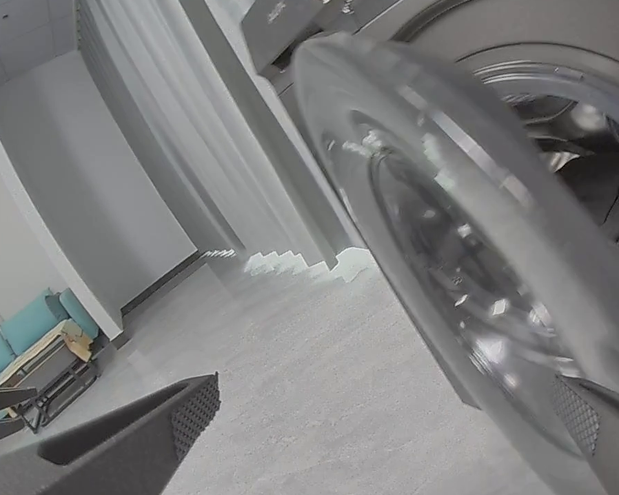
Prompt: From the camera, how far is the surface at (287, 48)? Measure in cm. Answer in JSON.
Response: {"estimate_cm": 39.5}

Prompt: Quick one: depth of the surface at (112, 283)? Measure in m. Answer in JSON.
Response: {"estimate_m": 3.527}

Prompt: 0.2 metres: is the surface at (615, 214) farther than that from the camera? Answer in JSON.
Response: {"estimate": true}

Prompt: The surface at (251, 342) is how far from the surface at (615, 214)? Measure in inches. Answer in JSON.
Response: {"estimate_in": 59.7}

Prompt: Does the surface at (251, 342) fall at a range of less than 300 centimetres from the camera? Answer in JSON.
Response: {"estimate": true}

